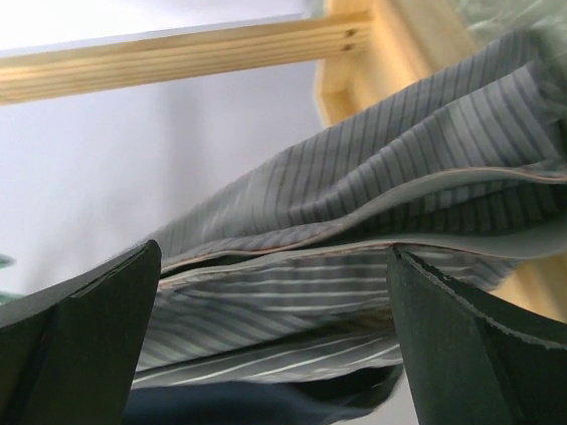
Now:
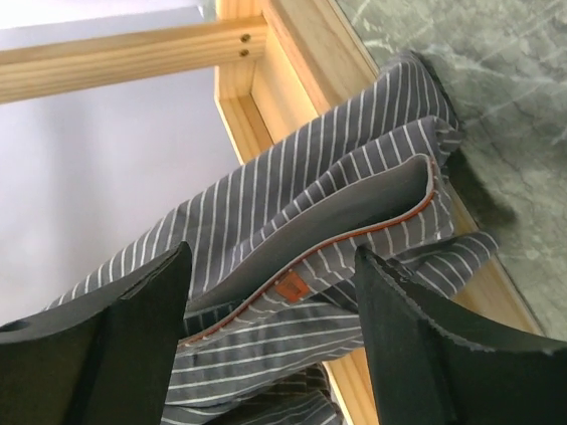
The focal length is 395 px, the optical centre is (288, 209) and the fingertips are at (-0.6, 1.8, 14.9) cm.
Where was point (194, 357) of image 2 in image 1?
[292, 272]
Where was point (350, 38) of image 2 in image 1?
[457, 21]
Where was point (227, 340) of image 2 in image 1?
[321, 260]
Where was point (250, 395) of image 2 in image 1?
[342, 313]
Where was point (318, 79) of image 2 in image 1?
[422, 57]
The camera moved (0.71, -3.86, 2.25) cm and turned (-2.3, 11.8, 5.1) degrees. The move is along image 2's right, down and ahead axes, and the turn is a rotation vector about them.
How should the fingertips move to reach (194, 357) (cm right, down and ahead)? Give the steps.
Match in image 1: (292, 272)
Lens distortion: small
With the camera's turn undone = (292, 272) rotated by (2.3, -11.8, -5.1) degrees = (215, 260)
Shift in y = 260 - 357 = -97 px
Pixels from centre = 260 - 209 = 51 px
Depth = (focal length · move down - pixels from centre · move ahead) / shift = (395 · (-3.86) - 51 · 2.25) / (-97) = (-1524.7 - 114.75) / (-97) = -1639.45 / (-97) = 16.9 cm
Right of the camera = (x - centre x) · depth / focal length = (194 - 288) · 16.9 / 395 = -4.0 cm
Down from the camera = (y - centre y) · depth / focal length = (357 - 209) · 16.9 / 395 = 6.3 cm
Offset = (right, down, depth) - fingertips = (-4.0, 6.3, 16.9) - (-0.6, 1.8, 14.9) = (-3.4, 4.5, 2.0) cm
Between the fingers? no
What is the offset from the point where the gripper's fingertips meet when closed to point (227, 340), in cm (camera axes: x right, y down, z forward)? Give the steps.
Match in image 1: (321, 260)
Lens distortion: small
With the camera's turn undone = (321, 260) rotated by (2.3, -11.8, -5.1) degrees = (243, 245)
Shift in y = 245 - 340 = -95 px
Pixels from centre = 245 - 209 = 36 px
Depth = (focal length · move down - pixels from centre · move ahead) / shift = (395 · (-3.86) - 36 · 2.25) / (-95) = (-1524.7 - 81) / (-95) = -1605.7 / (-95) = 16.9 cm
Right of the camera = (x - centre x) · depth / focal length = (227 - 288) · 16.9 / 395 = -2.6 cm
Down from the camera = (y - centre y) · depth / focal length = (340 - 209) · 16.9 / 395 = 5.6 cm
Offset = (right, down, depth) - fingertips = (-2.6, 5.6, 16.9) - (-0.6, 1.8, 14.9) = (-2.0, 3.8, 2.0) cm
Between the fingers? no
